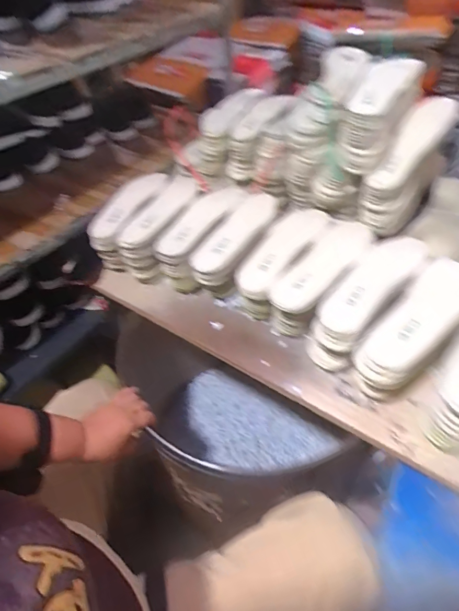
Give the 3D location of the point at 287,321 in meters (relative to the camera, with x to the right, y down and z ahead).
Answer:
(0.101, 0.029, 0.676)

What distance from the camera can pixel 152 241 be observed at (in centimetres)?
73.0

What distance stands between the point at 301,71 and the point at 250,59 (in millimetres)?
172

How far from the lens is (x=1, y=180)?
963 millimetres

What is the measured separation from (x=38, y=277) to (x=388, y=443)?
846 millimetres

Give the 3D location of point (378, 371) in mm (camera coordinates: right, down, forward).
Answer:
(210, 93, 541)

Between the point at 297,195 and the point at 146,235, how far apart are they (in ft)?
1.083

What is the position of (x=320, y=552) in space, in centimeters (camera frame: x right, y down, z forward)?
(11.2, 30.4, 47.5)

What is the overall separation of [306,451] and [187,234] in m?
0.618

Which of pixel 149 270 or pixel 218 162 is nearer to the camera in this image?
pixel 149 270

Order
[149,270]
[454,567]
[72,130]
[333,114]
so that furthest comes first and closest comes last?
1. [72,130]
2. [149,270]
3. [333,114]
4. [454,567]

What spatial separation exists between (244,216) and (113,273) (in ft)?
1.090

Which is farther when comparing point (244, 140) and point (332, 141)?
point (244, 140)

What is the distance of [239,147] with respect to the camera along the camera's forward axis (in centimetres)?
84.1

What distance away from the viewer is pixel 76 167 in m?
1.065

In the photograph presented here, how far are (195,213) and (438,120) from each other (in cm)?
49.3

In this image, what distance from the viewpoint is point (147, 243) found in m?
0.725

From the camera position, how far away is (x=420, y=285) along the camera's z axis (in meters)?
0.613

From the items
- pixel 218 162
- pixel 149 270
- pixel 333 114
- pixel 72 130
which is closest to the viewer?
pixel 333 114

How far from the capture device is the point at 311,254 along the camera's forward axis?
0.679 metres

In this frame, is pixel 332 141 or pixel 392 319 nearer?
pixel 392 319

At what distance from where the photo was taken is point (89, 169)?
43.12 inches

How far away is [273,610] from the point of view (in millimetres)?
424
